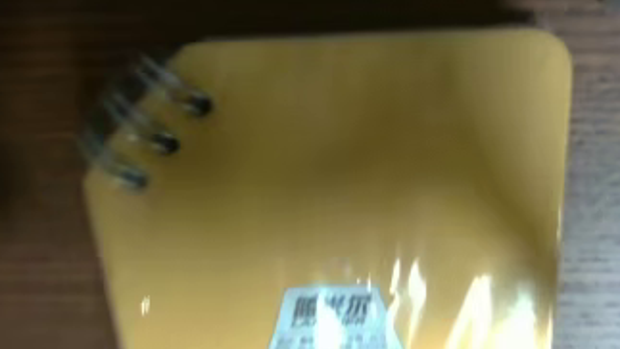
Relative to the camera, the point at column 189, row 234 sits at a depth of 10.6 centimeters.
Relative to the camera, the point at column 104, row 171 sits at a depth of 10.5 centimeters.
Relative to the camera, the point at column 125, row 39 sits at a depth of 11.2 centimeters.
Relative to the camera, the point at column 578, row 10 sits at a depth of 10.1 centimeters.
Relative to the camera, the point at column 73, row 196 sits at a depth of 12.4 centimeters.
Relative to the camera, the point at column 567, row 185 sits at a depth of 11.1 centimeters.
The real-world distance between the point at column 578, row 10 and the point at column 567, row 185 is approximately 3.1 centimeters.
